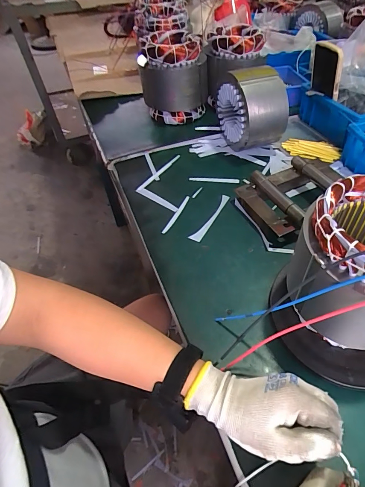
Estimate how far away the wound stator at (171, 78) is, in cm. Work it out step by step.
Opposite edges: (170, 31), (170, 125)
Actual span ≈ 21.5 cm
Span in the image = 125 − 31 = 94 px
Focal length ≈ 310 px
Distance = focal length × actual span / span in the image = 310 × 21.5 / 94 = 70.9 cm
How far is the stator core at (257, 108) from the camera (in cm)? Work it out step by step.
Opposite edges: (252, 67), (252, 147)
Actual span ≈ 16.6 cm
Span in the image = 147 − 67 = 80 px
Distance = focal length × actual span / span in the image = 310 × 16.6 / 80 = 64.3 cm
